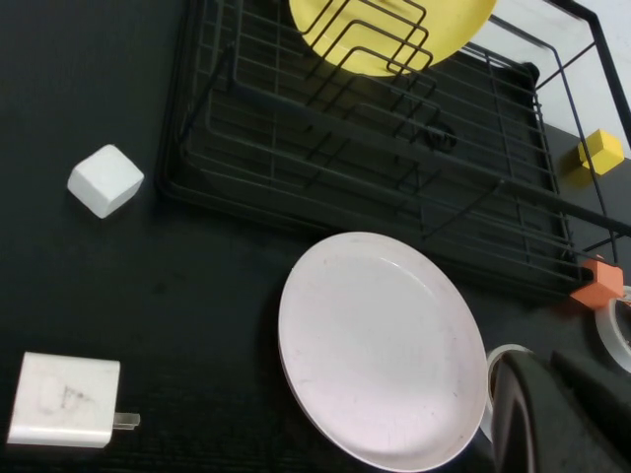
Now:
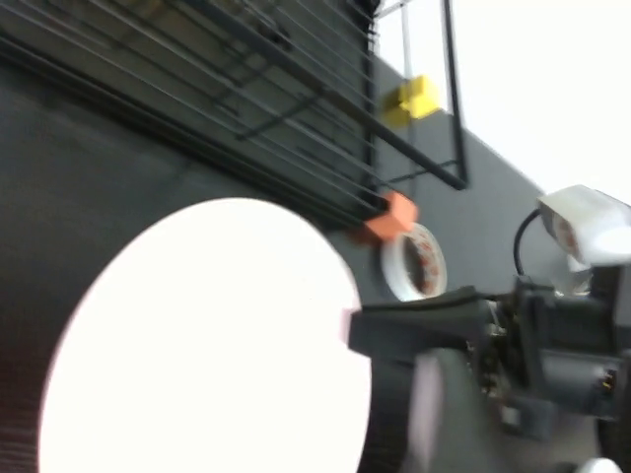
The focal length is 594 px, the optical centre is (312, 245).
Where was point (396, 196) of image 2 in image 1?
[598, 264]
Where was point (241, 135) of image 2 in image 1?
[425, 235]
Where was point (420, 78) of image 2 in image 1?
[597, 134]
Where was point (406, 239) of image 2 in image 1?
[621, 305]
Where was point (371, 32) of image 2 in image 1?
[535, 104]
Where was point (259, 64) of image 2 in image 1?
[432, 169]
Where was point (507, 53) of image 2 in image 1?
out of view
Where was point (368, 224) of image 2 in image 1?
[573, 296]
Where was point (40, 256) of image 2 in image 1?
[274, 377]
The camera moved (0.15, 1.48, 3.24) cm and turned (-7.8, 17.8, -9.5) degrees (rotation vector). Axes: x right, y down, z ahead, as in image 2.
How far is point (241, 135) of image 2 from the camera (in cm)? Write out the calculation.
Match in image 1: (425, 235)
Lens distortion: small
With the camera's turn undone = (425, 235) rotated by (7.8, -17.8, 9.5) degrees = (246, 157)
Shift in y = 157 - 135 = 22 px
Pixels from centre = 157 - 245 = -88 px
Depth = (focal length × move down - pixels from centre × move ahead) / shift = (594 × 1.48 - (-88) × 3.24) / 22 = (879.12 - (-285.12)) / 22 = 1164.24 / 22 = 52.9 cm
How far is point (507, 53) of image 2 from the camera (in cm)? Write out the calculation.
Match in image 1: out of view, so can't triangulate
Depth by eye ≈ 80.1 cm
